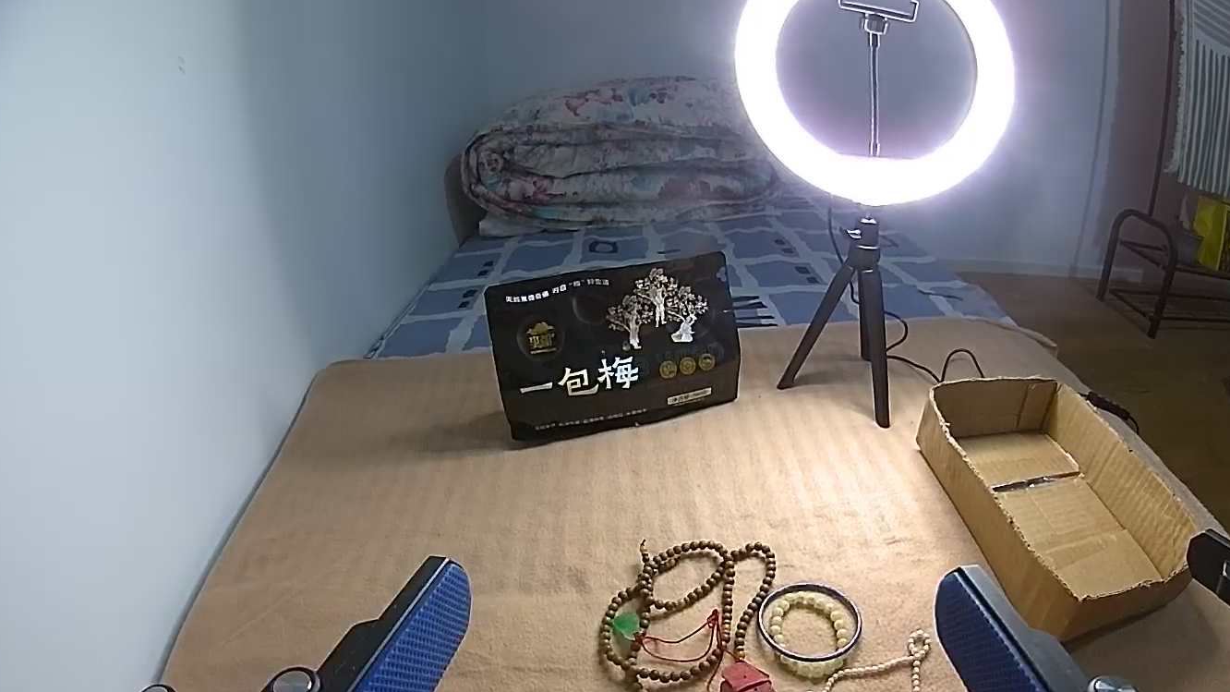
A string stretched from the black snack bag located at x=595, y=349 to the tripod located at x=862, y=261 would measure 10.8 inches.
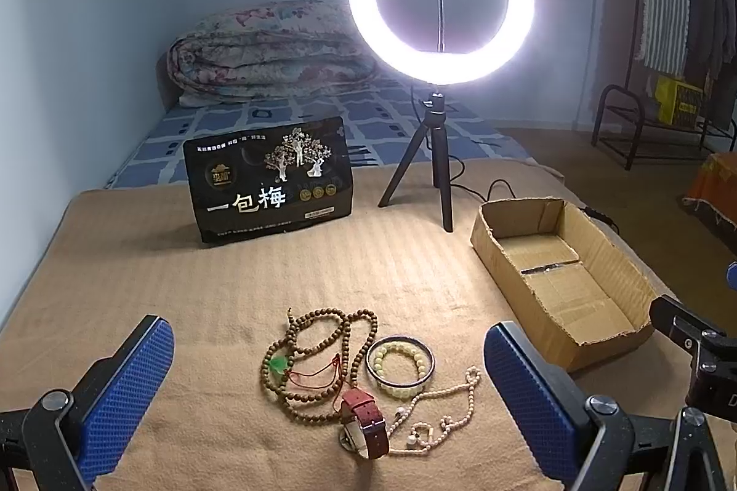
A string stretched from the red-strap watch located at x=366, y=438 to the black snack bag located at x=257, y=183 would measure 14.7 inches.
